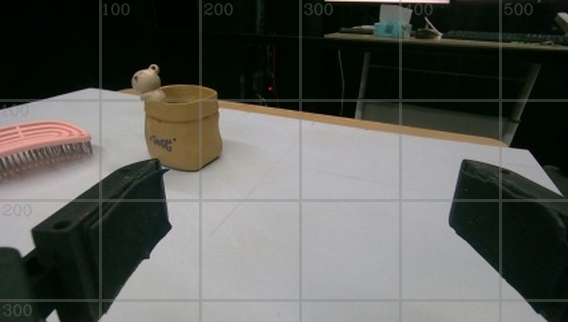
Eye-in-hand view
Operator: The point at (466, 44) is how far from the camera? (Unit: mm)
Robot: 989
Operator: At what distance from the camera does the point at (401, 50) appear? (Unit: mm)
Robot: 1035
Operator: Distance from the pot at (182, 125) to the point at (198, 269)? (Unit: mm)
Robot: 149
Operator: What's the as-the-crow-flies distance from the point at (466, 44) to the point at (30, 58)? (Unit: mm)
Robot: 1588
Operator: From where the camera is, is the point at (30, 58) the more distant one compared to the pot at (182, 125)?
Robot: Yes.
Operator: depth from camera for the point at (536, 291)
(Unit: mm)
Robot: 65
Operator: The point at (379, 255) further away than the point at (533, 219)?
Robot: Yes.
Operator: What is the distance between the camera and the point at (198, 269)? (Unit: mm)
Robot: 200
